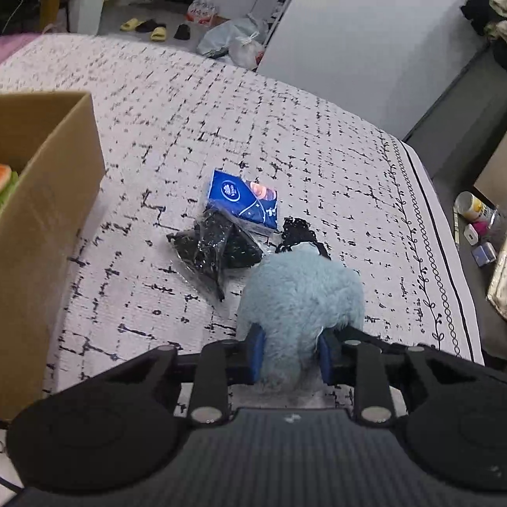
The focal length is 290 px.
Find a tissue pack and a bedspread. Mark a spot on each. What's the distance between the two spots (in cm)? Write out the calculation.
Tissue pack: at (242, 201), depth ≈ 26.3 cm
Bedspread: at (295, 129), depth ≈ 41.7 cm
Difference across the image ≈ 15.6 cm
Depth difference = 41.7 - 26.3 = 15.4 cm
Total distance = √(difference across the image² + depth difference²) = √(15.6² + 15.4²) = 21.9 cm
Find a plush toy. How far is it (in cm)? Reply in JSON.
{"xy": [301, 296], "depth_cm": 13.9}
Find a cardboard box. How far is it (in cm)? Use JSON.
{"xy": [42, 242], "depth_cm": 11.7}
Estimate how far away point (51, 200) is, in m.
0.120
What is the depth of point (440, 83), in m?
1.175
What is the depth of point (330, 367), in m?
0.099
